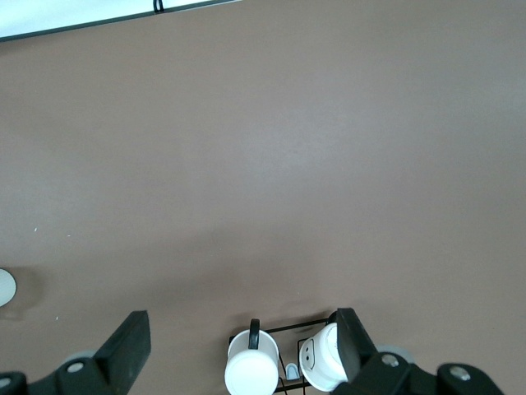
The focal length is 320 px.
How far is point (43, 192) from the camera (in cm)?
62.2
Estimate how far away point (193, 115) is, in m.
0.619
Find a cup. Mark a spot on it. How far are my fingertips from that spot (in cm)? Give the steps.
Where the fingertips would meet: pixel (244, 314), depth ≈ 16.4 cm
Cup: pixel (251, 372), depth ≈ 50.9 cm
Ahead = object depth − fingertip depth = 50.9 − 16.4 = 34.5 cm
Right of the fingertips ≈ -1.2 cm
Down from the fingertips ≈ 22.0 cm
Total distance = √(ahead² + right² + down²) = √(34.5² + (-1.2)² + 22.0²) = 40.9 cm
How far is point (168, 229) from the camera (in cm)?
63.4
